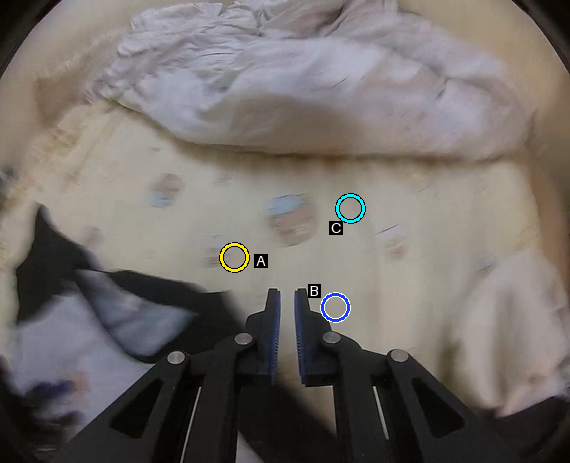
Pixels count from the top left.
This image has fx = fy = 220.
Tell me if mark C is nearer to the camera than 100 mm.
No
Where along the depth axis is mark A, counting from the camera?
249 mm
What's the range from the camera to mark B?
214 mm
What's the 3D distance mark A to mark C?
153 mm
